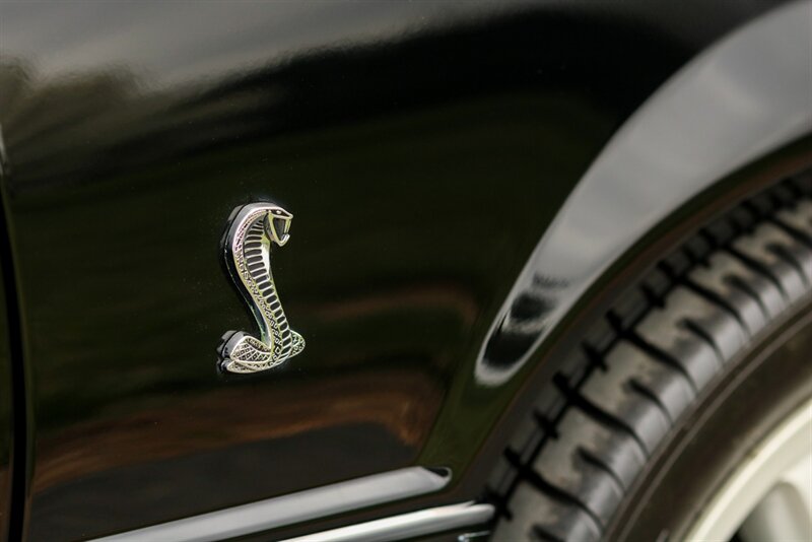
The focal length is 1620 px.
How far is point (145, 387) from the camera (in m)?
1.03
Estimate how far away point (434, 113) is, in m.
1.05
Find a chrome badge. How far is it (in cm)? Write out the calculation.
Pixel: (259, 290)
Edge pixels: (257, 203), (259, 369)
Apparent size = √((259 - 257)² + (369 - 203)²) = 166 px
True size ≈ 10.6 cm
Distance from the camera = focal length · true size / apparent size = 1620 · 10.6 / 166 = 103.4 cm
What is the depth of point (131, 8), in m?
0.98
